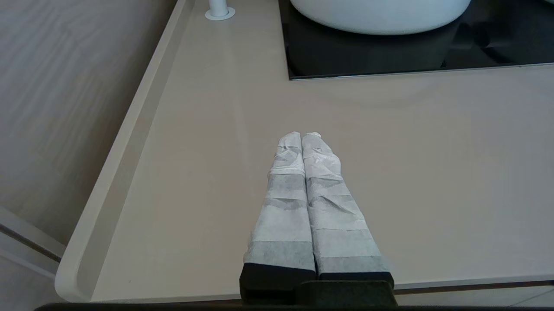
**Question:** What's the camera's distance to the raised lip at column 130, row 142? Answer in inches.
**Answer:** 11.8 in

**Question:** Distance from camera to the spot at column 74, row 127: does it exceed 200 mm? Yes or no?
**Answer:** yes

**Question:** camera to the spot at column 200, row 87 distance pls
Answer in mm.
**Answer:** 388 mm

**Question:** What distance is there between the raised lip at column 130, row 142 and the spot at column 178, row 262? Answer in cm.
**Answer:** 14.3 cm

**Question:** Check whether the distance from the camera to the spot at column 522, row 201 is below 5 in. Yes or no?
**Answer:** no

